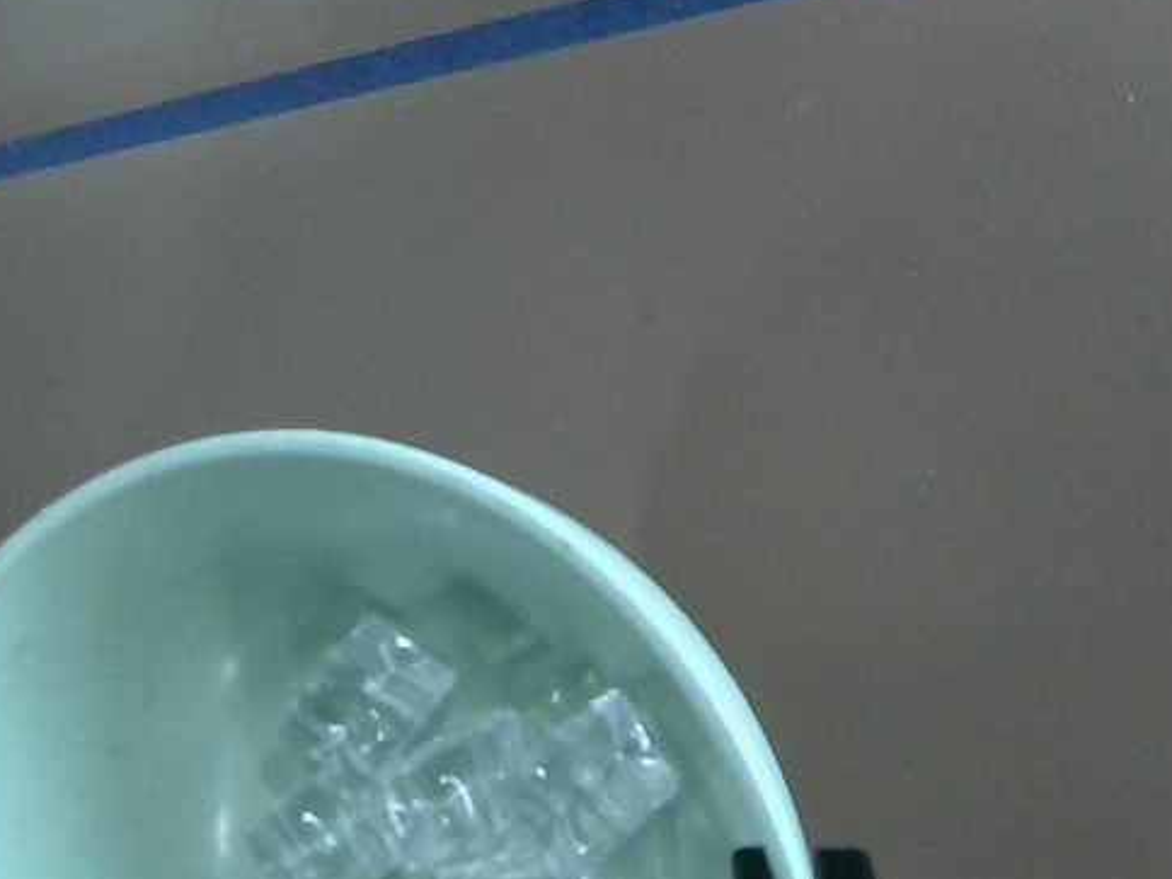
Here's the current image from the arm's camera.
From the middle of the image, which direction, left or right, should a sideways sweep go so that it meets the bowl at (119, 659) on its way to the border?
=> Left
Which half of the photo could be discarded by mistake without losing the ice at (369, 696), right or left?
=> Right
